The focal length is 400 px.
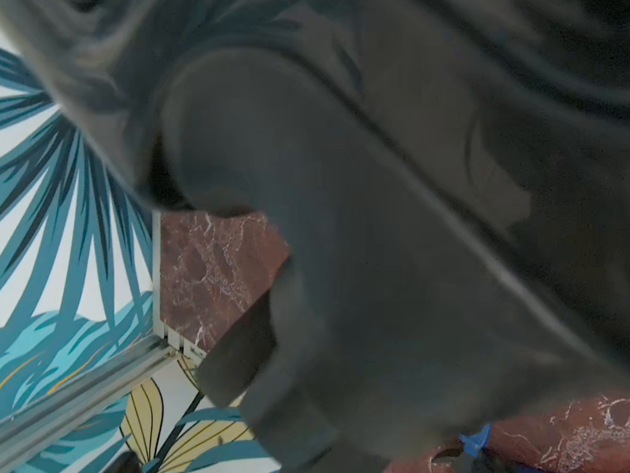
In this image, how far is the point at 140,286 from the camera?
50.3cm

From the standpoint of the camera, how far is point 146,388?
514mm

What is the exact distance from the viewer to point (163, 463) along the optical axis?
1.431ft

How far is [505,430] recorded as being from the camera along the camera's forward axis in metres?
0.293

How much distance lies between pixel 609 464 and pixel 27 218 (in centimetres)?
48.5

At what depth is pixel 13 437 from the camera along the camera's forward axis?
0.399 m

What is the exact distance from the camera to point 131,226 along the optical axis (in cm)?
45.9

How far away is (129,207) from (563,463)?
1.472 ft

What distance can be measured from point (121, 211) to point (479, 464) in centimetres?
43.5

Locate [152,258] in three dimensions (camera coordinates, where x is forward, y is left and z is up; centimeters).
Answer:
(48.2, 19.6, -2.5)

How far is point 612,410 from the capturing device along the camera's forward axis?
0.827ft

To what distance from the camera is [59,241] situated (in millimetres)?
392

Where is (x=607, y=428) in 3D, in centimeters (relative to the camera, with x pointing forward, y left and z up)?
(25.7, -18.3, -11.2)

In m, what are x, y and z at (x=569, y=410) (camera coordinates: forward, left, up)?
(0.266, -0.165, -0.106)

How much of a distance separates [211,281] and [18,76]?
23.3cm

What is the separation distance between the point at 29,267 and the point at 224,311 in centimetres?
18.8

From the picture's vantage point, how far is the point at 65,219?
391mm
